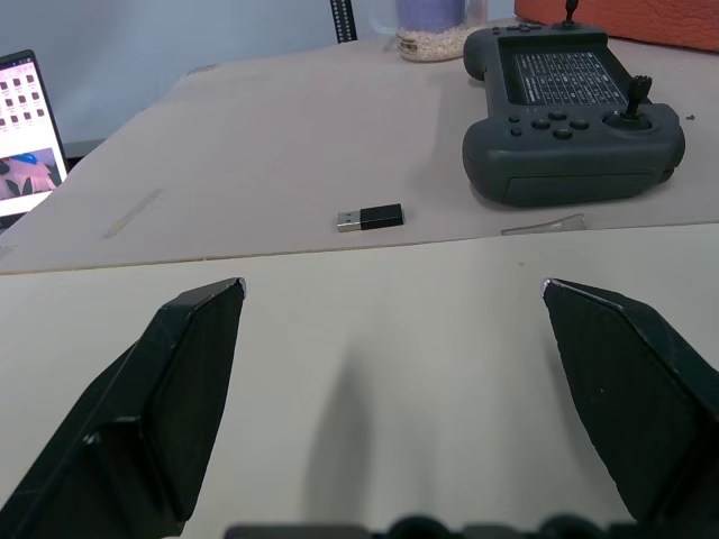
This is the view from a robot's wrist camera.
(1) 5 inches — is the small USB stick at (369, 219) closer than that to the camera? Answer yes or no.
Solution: no
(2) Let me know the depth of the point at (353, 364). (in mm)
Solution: The estimated depth of the point at (353, 364) from the camera is 158 millimetres.
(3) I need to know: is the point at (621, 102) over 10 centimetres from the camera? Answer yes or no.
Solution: yes
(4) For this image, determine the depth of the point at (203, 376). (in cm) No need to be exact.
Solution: The estimated depth of the point at (203, 376) from the camera is 7 centimetres.
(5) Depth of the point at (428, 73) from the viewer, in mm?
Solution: The distance from the camera to the point at (428, 73) is 399 millimetres.
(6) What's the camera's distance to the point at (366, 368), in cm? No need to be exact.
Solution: The distance between the lens and the point at (366, 368) is 15 centimetres.
